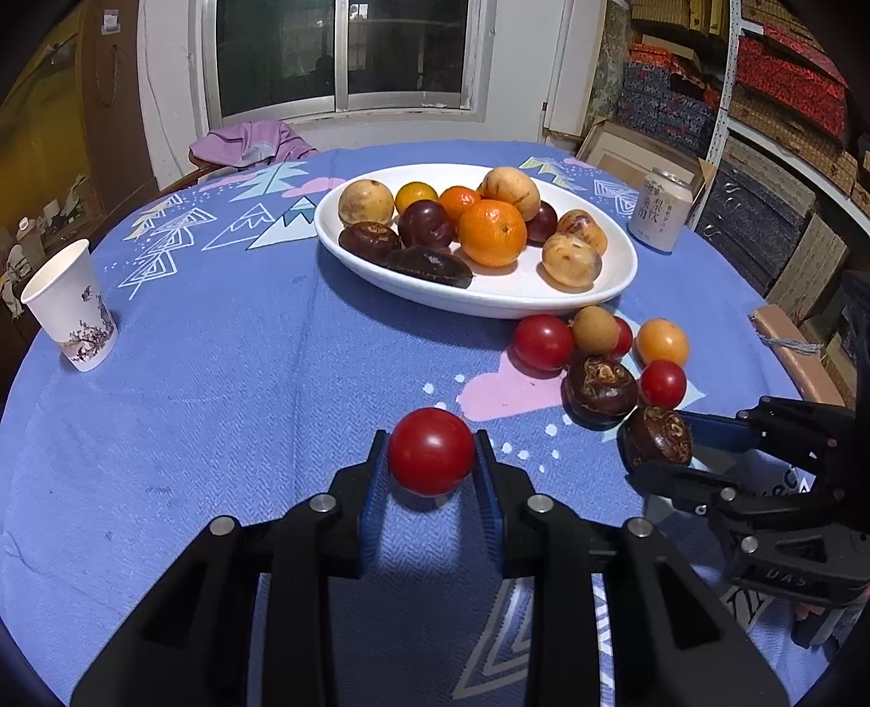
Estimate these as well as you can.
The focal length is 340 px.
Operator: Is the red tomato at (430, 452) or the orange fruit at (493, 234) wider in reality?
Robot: the orange fruit
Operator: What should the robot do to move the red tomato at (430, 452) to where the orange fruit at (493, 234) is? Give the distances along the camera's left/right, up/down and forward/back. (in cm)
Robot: right by 4.0 cm / up by 10.8 cm / forward by 9.7 cm
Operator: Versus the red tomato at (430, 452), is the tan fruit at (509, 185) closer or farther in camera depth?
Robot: farther
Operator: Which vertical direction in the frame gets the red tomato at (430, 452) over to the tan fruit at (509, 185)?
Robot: up
